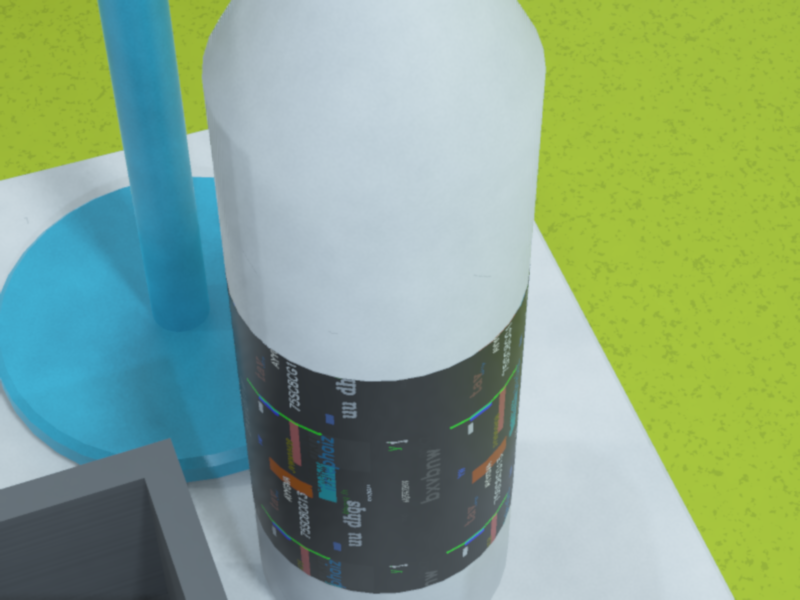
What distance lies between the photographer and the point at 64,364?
0.682m

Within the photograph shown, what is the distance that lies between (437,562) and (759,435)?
128.9 centimetres

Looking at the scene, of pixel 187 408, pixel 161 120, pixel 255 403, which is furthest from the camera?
pixel 187 408

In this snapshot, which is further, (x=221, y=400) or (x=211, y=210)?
(x=211, y=210)

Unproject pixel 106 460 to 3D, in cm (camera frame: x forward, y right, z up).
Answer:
(58.1, -9.3, -5.1)

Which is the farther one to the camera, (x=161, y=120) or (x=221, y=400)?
(x=221, y=400)

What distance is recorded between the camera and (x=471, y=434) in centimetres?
53.7

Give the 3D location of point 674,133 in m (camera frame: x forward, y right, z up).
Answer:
(2.088, 0.314, 0.190)

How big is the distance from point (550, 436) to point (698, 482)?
1142 mm

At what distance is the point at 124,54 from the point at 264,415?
0.422 ft

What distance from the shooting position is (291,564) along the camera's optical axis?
1.961 feet

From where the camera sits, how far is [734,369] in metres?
1.874

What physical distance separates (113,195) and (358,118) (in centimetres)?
32.0

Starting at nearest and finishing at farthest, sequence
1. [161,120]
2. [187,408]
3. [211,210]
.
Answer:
[161,120]
[187,408]
[211,210]

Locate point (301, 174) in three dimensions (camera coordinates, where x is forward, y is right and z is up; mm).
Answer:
(442, -24, 30)

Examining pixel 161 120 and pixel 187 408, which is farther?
pixel 187 408

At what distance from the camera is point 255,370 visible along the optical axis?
20.71 inches

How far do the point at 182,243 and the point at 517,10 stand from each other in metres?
0.228

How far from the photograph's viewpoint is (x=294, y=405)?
20.51 inches

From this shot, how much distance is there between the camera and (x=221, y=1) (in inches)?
87.91

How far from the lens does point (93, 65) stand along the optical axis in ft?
7.095

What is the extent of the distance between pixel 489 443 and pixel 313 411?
62 millimetres

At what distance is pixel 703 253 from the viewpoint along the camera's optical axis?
6.474 ft
